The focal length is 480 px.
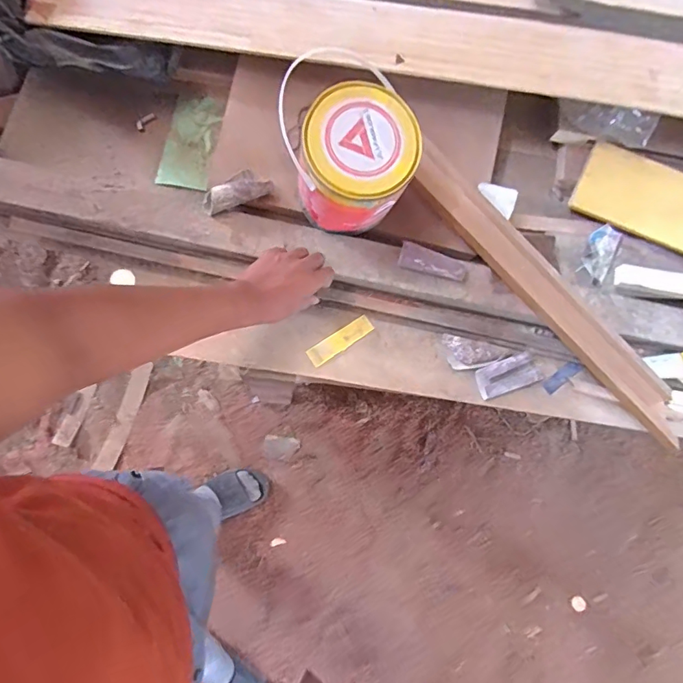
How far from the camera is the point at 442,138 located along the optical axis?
0.78 metres

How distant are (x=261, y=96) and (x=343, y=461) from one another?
3.290 ft

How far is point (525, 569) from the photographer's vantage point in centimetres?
140.8

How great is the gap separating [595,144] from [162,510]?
0.86 meters

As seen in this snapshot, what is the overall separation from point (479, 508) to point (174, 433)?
92.2 centimetres

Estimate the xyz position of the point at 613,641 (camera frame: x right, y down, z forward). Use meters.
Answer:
(0.784, 0.862, 1.375)

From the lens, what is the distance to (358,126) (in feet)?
1.92

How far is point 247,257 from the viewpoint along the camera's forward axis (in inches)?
28.12

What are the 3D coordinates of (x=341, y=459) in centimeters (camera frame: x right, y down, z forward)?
(-0.1, 34.6, 140.5)

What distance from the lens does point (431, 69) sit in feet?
2.35

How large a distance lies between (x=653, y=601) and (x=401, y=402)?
0.95m

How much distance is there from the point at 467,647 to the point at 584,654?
34.3 cm

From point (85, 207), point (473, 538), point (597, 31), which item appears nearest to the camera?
point (85, 207)

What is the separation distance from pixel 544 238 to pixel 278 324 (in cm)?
45.3

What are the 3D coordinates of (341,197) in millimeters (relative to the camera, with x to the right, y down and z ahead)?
(0, -182, 602)

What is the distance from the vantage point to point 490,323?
764 mm

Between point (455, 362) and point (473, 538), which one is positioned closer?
point (455, 362)

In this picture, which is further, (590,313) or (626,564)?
(626,564)

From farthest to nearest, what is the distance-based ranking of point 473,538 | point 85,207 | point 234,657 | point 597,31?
point 473,538, point 234,657, point 597,31, point 85,207

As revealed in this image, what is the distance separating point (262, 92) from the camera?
0.72 metres

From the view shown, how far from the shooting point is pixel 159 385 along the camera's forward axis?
4.484 feet

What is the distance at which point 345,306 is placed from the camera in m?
0.73

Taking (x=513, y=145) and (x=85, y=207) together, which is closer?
(x=85, y=207)
